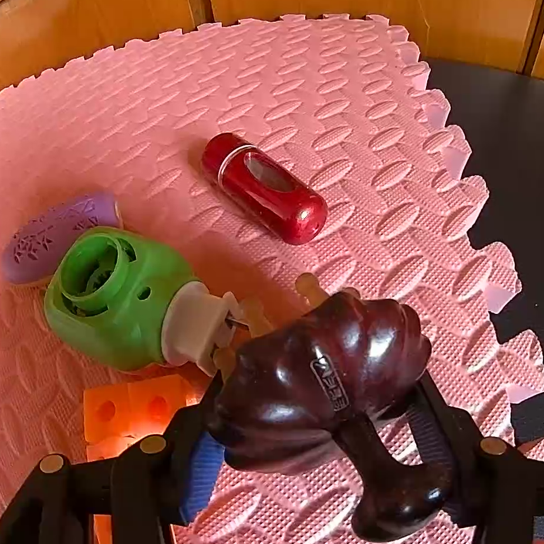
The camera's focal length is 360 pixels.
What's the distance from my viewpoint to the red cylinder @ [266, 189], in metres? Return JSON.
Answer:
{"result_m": 0.146}
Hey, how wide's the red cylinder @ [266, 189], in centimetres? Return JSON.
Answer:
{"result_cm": 2.6}
